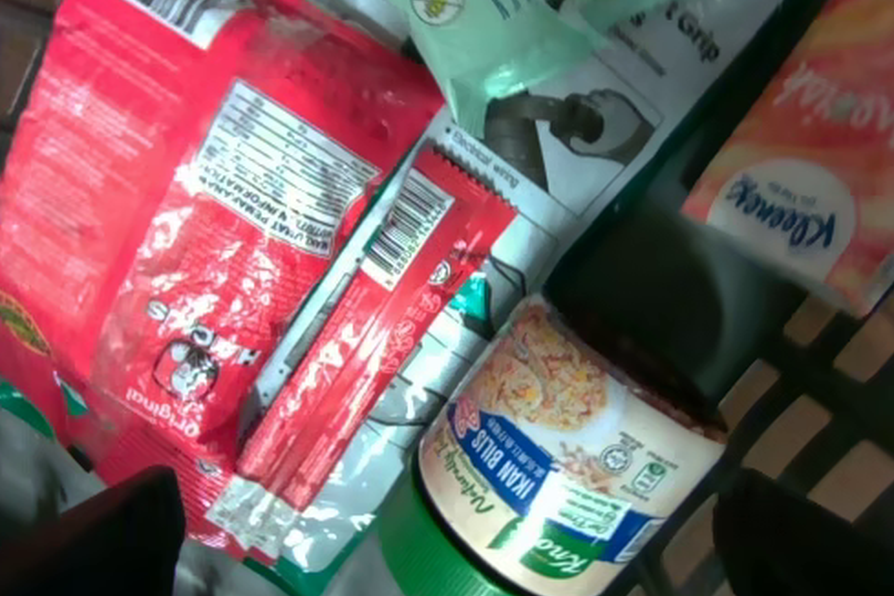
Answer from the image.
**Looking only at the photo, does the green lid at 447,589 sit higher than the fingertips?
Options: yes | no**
no

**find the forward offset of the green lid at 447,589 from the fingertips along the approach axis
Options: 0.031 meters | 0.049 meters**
0.031 meters

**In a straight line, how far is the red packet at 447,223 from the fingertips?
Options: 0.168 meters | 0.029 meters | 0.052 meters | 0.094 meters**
0.094 meters

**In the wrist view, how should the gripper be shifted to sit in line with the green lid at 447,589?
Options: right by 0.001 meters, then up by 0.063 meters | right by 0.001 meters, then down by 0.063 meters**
right by 0.001 meters, then down by 0.063 meters

